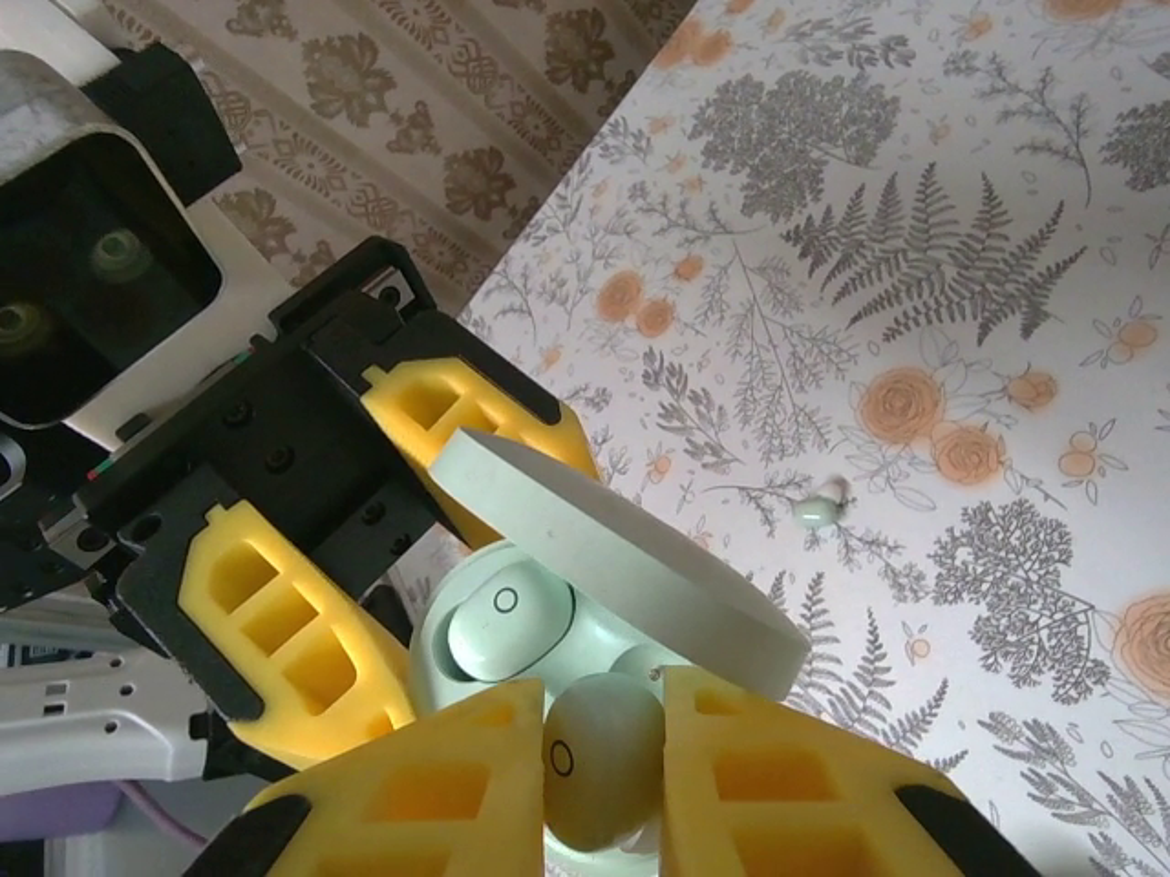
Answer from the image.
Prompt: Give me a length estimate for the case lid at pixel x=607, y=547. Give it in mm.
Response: 54

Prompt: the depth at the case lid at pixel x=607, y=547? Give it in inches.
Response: 3

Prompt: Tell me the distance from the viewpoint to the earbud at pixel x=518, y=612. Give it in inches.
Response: 4

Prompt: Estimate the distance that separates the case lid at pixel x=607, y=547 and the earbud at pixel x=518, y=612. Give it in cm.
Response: 3

